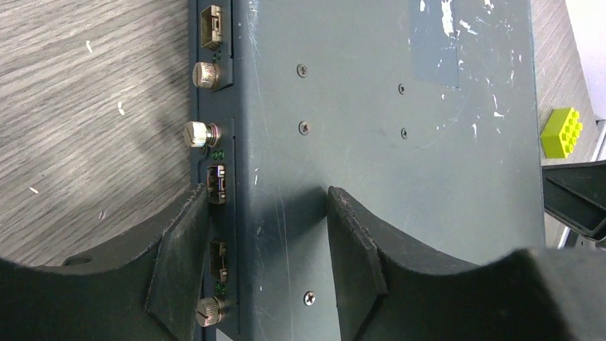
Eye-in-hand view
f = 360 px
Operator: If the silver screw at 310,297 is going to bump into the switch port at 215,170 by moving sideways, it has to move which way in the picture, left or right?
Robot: left
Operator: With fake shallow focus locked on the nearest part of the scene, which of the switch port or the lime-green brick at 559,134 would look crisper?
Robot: the switch port
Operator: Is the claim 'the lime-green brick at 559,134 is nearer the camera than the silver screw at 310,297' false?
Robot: yes
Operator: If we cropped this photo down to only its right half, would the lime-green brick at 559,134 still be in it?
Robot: yes
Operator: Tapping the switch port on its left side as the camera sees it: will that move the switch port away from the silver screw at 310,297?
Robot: no
